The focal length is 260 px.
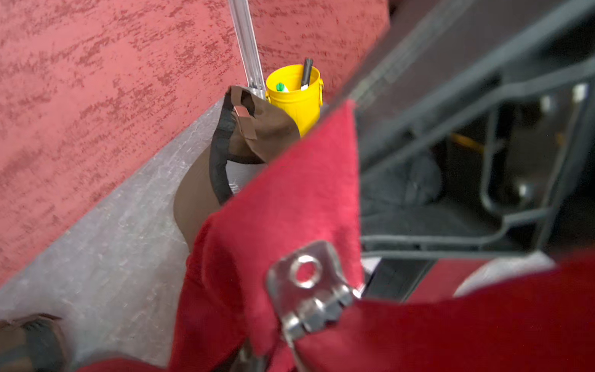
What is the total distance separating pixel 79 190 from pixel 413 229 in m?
0.56

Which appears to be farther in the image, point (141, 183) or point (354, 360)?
point (141, 183)

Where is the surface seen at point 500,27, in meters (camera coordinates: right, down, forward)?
(0.036, -0.026, 0.047)

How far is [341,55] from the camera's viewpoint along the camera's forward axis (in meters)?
0.58

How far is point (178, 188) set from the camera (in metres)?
0.44

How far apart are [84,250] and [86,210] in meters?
0.09

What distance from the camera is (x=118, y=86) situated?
1.484ft

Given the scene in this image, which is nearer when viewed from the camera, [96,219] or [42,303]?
[42,303]

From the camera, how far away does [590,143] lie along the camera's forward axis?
0.06 m

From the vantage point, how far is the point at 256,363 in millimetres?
71

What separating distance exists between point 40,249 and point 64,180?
118 mm

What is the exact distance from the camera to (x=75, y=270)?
15.13 inches

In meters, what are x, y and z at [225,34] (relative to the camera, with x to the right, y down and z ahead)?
(-0.177, -0.343, 0.626)

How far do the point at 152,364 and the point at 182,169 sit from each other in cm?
32.3

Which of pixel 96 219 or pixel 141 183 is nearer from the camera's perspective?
pixel 96 219

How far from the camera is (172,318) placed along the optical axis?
1.065 feet

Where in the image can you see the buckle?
(307, 293)

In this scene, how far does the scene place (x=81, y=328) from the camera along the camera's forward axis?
1.076 ft
